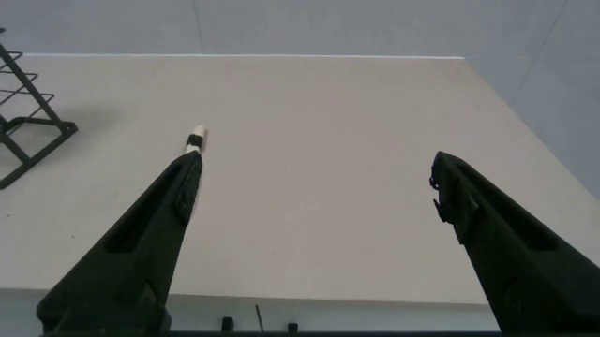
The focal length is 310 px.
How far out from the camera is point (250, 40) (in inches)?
30.03

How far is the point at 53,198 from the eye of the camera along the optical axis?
40.7 centimetres

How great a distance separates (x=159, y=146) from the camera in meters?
0.484

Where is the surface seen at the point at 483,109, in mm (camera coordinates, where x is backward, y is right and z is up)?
(-584, 355, 114)

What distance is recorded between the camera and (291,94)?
0.600 metres

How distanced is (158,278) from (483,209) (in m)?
0.093

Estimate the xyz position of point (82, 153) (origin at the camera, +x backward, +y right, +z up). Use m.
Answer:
(-0.469, -0.334, 0.022)

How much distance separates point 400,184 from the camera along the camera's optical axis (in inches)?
17.17

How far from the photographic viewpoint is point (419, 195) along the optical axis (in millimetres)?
421

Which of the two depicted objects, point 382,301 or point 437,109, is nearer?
point 382,301

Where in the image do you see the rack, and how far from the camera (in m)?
(27, 131), 0.499 m

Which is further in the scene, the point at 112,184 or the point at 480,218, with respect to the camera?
the point at 112,184

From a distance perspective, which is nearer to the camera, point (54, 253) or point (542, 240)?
point (542, 240)

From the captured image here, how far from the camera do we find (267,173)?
44.6cm

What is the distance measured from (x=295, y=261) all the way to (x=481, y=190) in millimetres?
282

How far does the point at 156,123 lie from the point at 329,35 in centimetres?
46.8

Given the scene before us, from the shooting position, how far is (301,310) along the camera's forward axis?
1.112 ft

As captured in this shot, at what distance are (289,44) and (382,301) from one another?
25.35 inches
